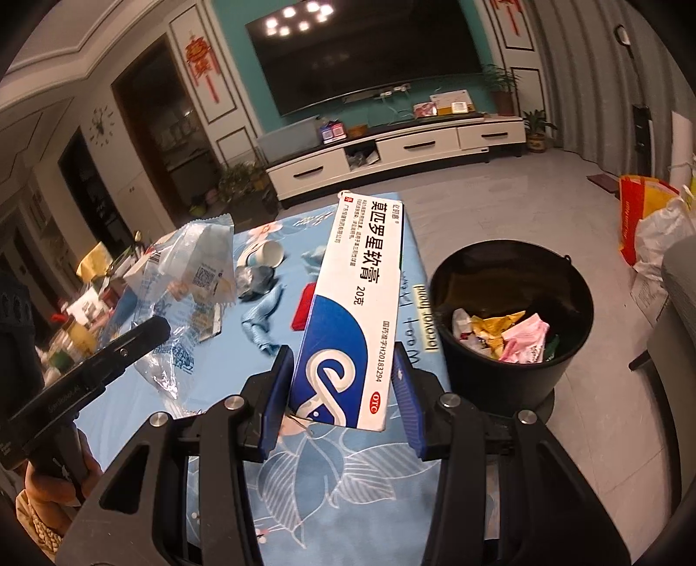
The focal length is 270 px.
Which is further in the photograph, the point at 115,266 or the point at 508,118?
the point at 508,118

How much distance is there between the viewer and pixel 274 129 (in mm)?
1908

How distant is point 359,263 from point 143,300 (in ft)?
0.501

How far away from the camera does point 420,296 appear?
1.093ft

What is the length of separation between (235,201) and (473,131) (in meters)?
1.936

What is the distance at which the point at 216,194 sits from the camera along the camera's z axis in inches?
132.62

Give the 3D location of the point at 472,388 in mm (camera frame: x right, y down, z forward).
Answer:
(149, 123, 270)

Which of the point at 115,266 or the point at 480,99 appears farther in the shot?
the point at 480,99

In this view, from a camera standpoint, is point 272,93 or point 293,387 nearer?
point 293,387

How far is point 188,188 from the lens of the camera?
9.642 ft

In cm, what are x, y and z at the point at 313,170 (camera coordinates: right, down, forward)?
(-23.0, -82.3, 184.0)

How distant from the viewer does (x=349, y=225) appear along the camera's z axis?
149 millimetres

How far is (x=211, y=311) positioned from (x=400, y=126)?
1942 millimetres

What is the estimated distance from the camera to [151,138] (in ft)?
7.012

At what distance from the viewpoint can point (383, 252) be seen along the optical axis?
13.9cm

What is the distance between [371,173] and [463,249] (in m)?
1.691

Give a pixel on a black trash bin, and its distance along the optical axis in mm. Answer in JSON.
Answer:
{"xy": [513, 322], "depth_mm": 368}

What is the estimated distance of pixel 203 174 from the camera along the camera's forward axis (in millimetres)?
3252

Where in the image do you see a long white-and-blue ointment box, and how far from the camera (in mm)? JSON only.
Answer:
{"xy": [357, 314], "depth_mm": 120}
